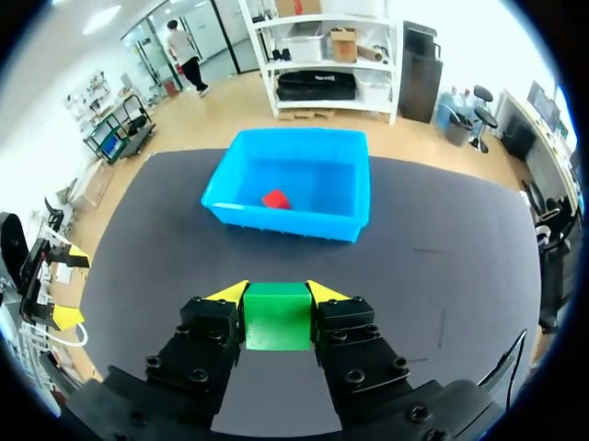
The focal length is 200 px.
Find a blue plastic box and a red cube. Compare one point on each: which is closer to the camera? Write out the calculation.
Blue plastic box: pixel (275, 223), depth: about 26.5 cm
Red cube: pixel (273, 198), depth: about 29.2 cm
Compare the depths: 26.5 < 29.2
Closer: blue plastic box
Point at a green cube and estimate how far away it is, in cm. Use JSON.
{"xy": [277, 315], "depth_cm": 8.8}
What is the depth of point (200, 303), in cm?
7.7
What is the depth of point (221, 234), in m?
0.314
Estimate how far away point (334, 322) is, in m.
0.071
